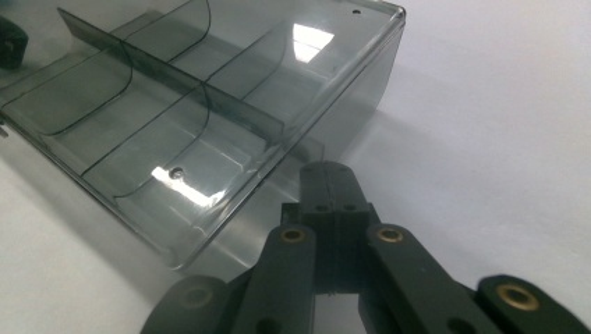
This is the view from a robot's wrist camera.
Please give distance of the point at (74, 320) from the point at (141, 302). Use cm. 3.8 cm.
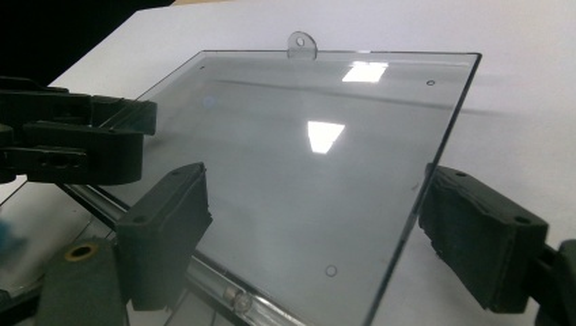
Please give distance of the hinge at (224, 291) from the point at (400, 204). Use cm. 6.7 cm.
